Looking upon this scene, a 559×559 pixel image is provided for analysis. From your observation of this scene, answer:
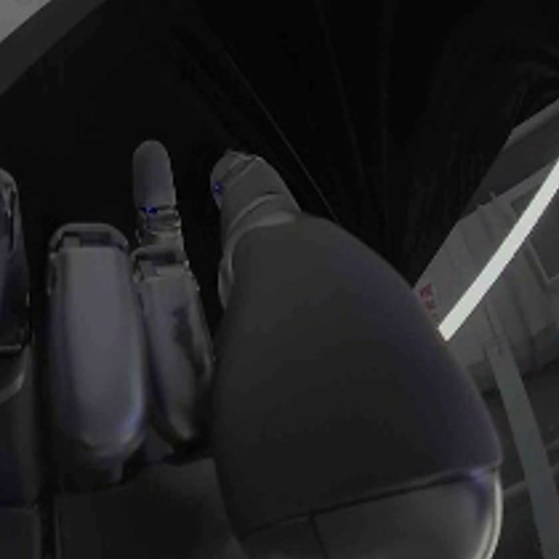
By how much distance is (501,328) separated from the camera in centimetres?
195.6

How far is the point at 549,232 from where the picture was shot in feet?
6.892

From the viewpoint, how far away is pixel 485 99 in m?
1.118

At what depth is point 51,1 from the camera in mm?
235

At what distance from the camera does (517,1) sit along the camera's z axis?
36.71 inches

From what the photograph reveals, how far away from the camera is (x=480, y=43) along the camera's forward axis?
0.986 m
